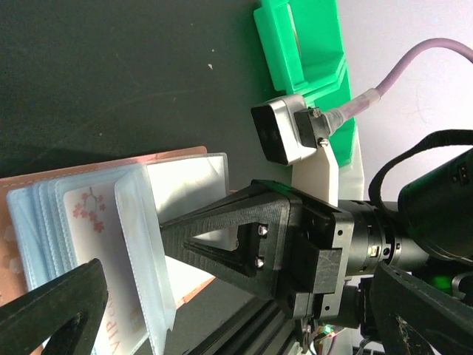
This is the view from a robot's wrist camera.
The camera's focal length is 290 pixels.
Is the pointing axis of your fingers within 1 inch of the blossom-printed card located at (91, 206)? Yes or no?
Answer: no
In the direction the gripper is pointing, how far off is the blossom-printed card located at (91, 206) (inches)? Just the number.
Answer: 1.2
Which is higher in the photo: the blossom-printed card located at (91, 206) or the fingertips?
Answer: the blossom-printed card located at (91, 206)
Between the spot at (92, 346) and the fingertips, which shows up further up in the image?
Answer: the fingertips
